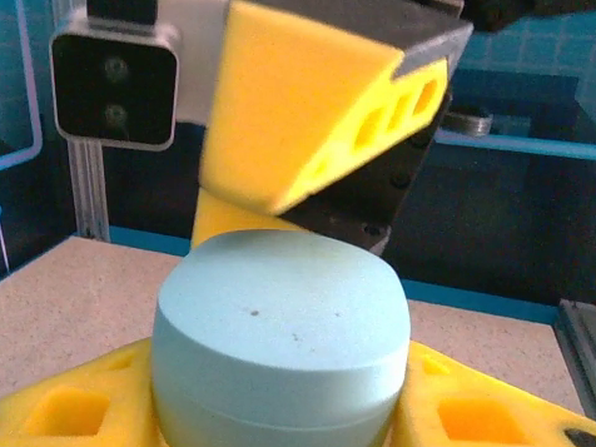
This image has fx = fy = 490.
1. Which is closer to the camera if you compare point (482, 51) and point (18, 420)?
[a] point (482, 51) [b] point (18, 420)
b
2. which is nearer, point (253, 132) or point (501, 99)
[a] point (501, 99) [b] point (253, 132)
b
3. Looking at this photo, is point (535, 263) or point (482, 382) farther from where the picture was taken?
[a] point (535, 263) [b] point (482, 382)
a
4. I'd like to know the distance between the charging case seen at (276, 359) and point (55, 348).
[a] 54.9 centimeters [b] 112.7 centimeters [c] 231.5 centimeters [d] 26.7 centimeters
a
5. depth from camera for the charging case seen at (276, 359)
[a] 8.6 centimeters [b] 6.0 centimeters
b
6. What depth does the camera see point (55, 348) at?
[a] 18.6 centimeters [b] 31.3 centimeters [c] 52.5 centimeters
c
